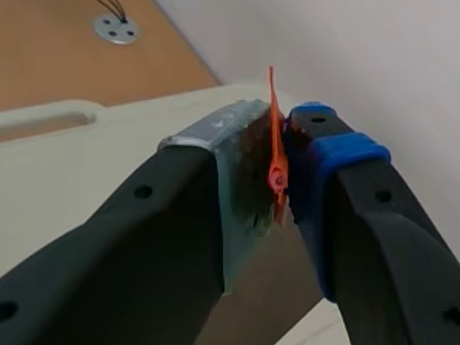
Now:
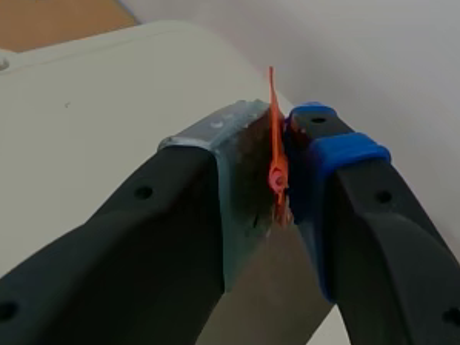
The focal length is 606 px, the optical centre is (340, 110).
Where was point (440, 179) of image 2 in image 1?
out of view
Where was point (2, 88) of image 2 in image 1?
[87, 143]
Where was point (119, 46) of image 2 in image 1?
[200, 107]
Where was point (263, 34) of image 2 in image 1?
[338, 99]
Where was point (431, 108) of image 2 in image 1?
out of view
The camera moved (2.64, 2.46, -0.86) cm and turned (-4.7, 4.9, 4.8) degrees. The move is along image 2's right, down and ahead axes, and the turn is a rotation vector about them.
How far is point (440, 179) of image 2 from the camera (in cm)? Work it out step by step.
Match in image 1: out of view, so can't triangulate
Depth by eye ≈ 72.3 cm
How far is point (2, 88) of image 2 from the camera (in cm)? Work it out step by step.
Match in image 1: (87, 143)
Lens distortion: too large to triangulate
Depth by eye ≈ 49.5 cm
